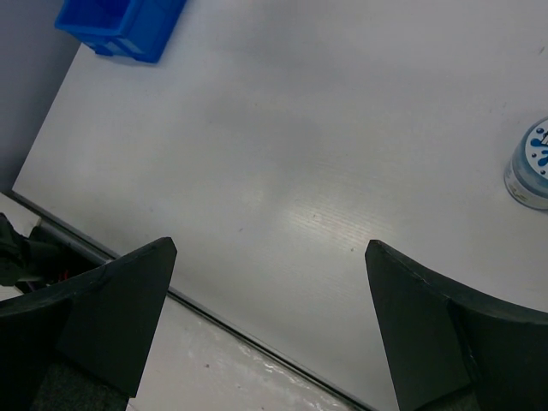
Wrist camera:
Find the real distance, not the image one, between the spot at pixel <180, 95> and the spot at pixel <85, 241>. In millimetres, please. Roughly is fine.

About 289 mm

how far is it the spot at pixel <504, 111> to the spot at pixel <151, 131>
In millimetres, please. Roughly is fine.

About 492 mm

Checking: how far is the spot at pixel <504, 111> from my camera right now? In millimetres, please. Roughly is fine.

About 340 mm

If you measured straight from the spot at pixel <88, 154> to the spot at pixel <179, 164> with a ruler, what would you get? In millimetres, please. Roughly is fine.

About 223 mm

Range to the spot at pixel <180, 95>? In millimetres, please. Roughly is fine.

About 545 mm

